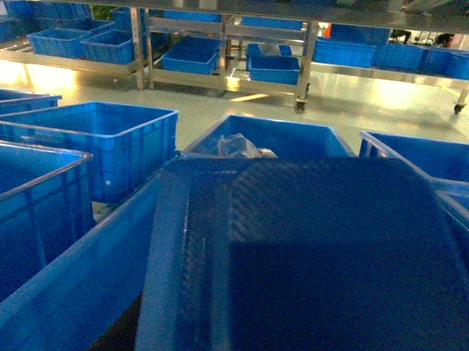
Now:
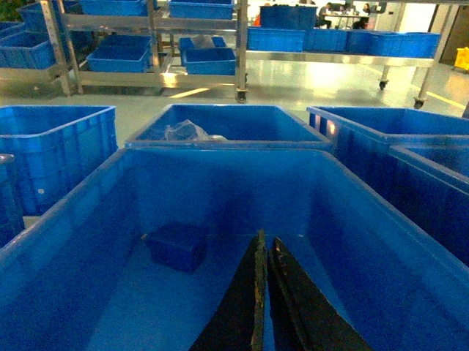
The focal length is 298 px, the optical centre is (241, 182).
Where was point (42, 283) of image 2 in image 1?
[102, 269]
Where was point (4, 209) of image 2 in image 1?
[80, 197]
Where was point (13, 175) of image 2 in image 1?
[90, 170]
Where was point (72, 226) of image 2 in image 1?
[129, 226]
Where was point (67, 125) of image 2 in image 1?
[136, 128]
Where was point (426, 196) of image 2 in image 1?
[460, 248]
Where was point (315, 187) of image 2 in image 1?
hidden
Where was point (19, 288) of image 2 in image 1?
[87, 271]
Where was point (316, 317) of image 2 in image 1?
on the gripper
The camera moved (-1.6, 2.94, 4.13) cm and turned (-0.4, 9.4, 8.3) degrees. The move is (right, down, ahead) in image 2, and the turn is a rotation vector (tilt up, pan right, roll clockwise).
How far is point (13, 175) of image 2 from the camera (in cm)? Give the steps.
Match in image 1: (90, 170)
Lens distortion: small
Corrected for the turn = (90, 170) rotated by (0.4, -9.4, -8.3) degrees = (22, 195)
Disparity in y = 195 - 175 = 20 px
Pixels from centre = 195 - 182 = 13 px
Depth = (focal length * move down - pixels from centre * move ahead) / disparity = (298 * 2.94 - 13 * 4.13) / 20 = (876.12 - 53.69) / 20 = 822.43 / 20 = 41.1 cm
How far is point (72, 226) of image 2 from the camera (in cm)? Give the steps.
Match in image 1: (129, 226)
Lens distortion: small
Corrected for the turn = (129, 226) rotated by (0.4, -9.4, -8.3) degrees = (78, 248)
Disparity in y = 248 - 226 = 22 px
Pixels from centre = 248 - 182 = 66 px
Depth = (focal length * move down - pixels from centre * move ahead) / disparity = (298 * 2.94 - 66 * 4.13) / 22 = (876.12 - 272.58) / 22 = 603.54 / 22 = 27.4 cm
